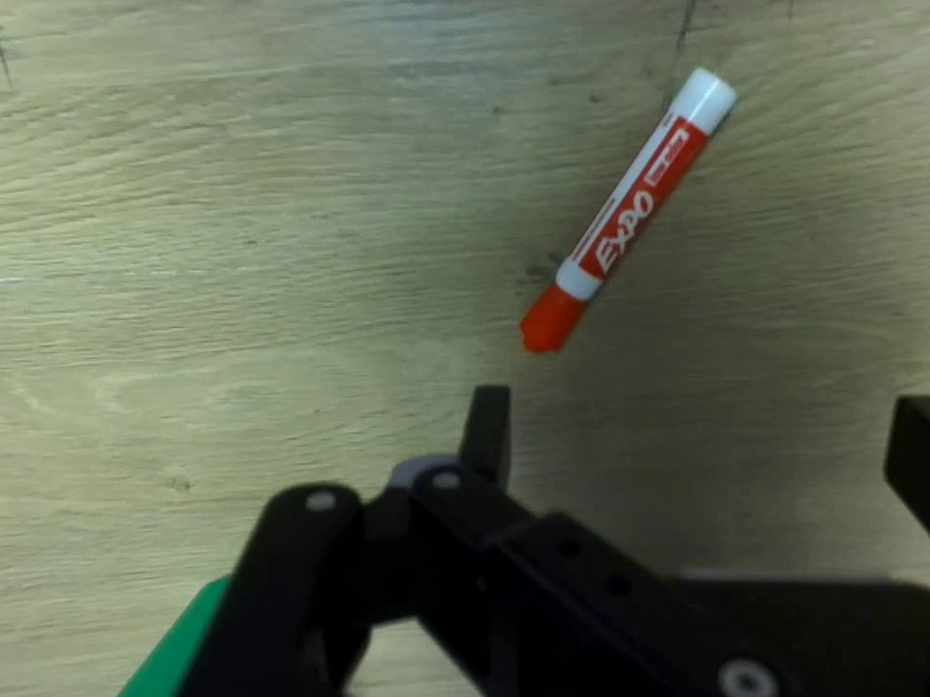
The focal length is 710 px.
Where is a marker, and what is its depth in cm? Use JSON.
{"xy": [630, 218], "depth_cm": 26.5}
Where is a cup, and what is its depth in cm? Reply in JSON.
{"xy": [173, 643], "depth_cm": 28.7}
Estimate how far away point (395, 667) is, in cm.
34.7
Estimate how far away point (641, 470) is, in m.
0.313
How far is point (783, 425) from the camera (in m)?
0.307
